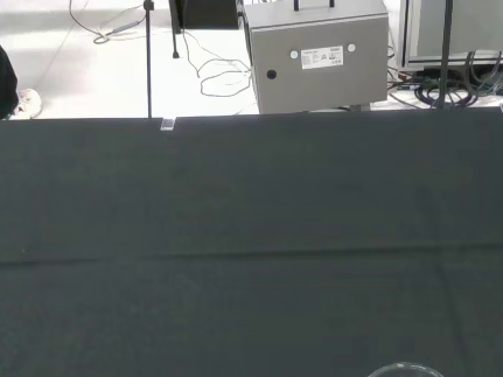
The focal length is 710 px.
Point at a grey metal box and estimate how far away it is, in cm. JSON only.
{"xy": [319, 51], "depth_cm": 205.5}
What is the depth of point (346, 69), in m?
2.102
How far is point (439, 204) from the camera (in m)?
0.879
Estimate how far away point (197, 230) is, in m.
0.841
